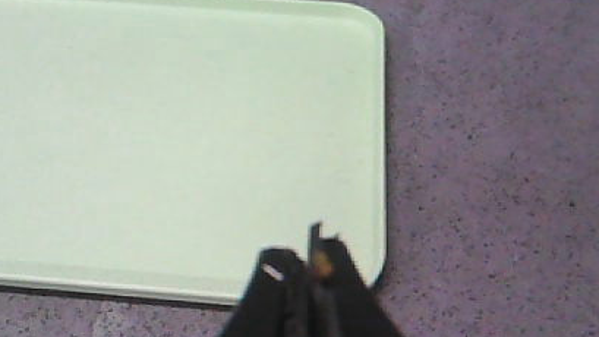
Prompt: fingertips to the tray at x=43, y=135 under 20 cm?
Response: nope

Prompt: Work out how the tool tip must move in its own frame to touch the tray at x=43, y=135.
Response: 15.0 cm to the left / 9.5 cm down / 29.1 cm forward

